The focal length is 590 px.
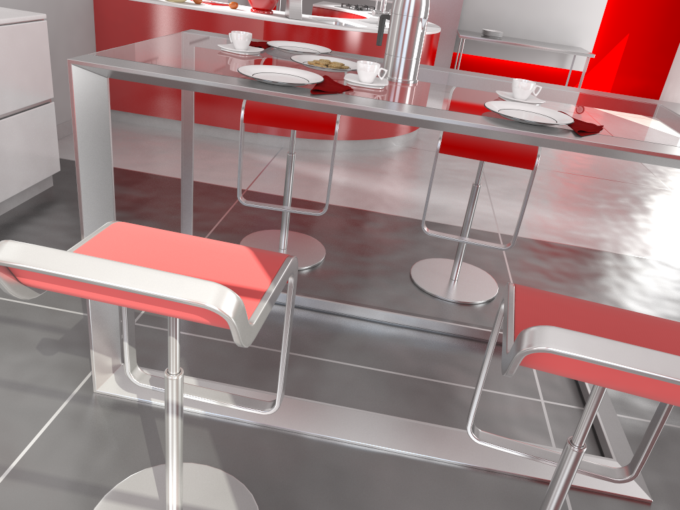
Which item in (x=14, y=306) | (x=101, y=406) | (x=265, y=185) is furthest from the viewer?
(x=265, y=185)

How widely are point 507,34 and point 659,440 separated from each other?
21.4 ft

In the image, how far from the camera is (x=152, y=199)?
126 inches

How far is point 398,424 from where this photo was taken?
1.81 m

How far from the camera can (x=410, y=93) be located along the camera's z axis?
153 centimetres

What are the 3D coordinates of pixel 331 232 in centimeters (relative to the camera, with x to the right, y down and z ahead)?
(-4, -12, 312)

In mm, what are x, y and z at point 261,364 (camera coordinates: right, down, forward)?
(-274, 383, 2051)

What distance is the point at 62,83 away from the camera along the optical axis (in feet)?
12.6

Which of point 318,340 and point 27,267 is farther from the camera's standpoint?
point 318,340

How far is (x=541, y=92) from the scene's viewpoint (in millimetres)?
1812

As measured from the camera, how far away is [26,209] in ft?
9.52

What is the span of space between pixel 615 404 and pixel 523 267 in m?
1.03

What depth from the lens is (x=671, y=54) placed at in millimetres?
7539

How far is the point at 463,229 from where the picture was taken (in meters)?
2.66

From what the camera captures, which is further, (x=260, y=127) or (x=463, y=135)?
(x=260, y=127)

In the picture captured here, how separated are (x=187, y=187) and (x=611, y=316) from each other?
1.62 meters

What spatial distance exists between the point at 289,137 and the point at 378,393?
2724 millimetres

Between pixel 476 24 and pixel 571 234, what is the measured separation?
482 centimetres

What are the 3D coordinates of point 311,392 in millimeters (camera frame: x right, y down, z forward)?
(-94, 456, 1957)

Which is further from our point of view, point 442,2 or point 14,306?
point 442,2

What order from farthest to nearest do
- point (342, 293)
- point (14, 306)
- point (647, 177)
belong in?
1. point (647, 177)
2. point (342, 293)
3. point (14, 306)

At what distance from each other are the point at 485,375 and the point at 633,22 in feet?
25.2

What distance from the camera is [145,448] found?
165 centimetres
